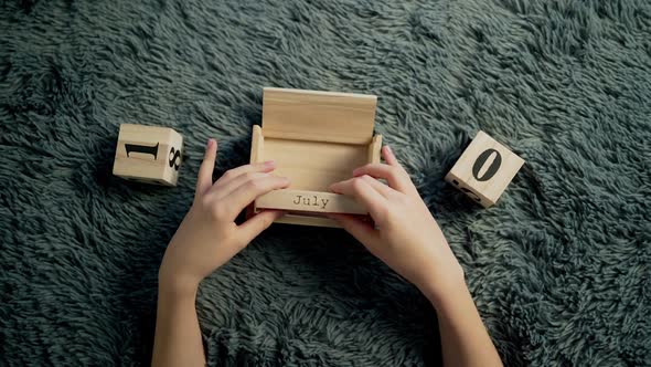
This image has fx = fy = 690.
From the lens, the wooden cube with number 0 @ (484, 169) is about 26.9in away.
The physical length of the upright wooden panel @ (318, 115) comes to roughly 4.2in.
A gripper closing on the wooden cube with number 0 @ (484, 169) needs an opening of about 2.1in.
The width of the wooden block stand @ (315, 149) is 5.2in.
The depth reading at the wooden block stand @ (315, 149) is 27.0in.
